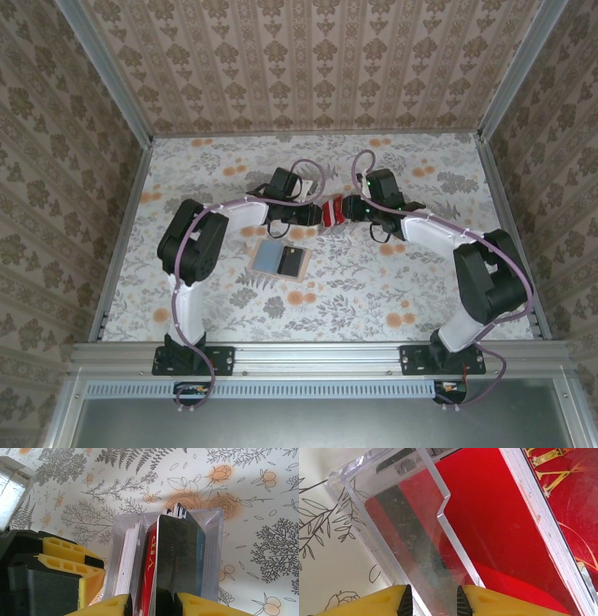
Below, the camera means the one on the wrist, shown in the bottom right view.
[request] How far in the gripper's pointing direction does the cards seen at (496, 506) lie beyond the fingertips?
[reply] Close to 6 mm.
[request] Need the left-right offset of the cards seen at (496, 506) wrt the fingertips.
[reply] My estimate is 19 mm to the right.
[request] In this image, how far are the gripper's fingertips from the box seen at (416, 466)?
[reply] My estimate: 46 mm.
